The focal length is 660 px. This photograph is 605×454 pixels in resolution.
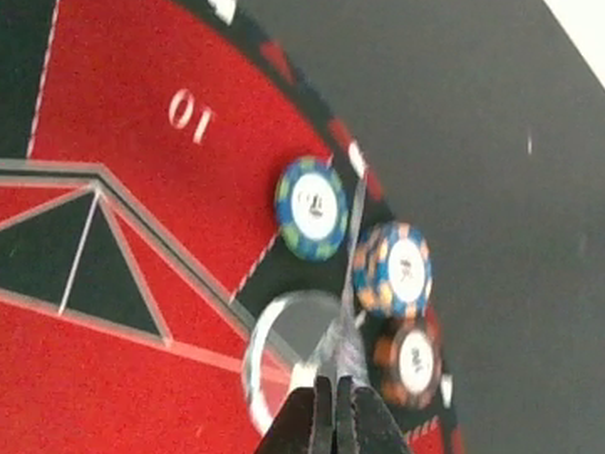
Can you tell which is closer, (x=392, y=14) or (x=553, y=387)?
(x=392, y=14)

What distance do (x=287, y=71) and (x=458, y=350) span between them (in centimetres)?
17.7

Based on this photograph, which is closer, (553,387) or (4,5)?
(4,5)

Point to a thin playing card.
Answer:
[352,265]

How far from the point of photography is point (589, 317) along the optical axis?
0.487 metres

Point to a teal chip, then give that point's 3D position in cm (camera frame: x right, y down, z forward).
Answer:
(310, 206), at (0.4, -0.9, 27.2)

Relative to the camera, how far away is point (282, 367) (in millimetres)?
257

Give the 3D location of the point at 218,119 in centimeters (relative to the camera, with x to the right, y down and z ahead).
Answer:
(-3.2, -4.2, 25.7)

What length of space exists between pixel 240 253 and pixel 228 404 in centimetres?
5.6

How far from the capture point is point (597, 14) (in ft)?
1.676

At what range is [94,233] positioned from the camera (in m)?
0.214

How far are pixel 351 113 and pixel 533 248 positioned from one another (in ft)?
0.628

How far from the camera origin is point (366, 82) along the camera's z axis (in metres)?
0.329

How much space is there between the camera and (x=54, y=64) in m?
0.211

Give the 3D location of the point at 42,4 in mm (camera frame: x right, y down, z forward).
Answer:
(-84, -72, 211)

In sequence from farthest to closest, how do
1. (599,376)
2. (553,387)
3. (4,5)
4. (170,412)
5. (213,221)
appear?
(599,376)
(553,387)
(213,221)
(170,412)
(4,5)

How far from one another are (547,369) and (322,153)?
237 millimetres

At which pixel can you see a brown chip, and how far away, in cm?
(408, 361), 30.3 cm

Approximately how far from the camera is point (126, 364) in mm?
217

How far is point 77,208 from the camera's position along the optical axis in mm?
211

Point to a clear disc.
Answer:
(290, 349)

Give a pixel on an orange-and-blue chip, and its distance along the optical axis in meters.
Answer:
[391, 270], 0.292 meters
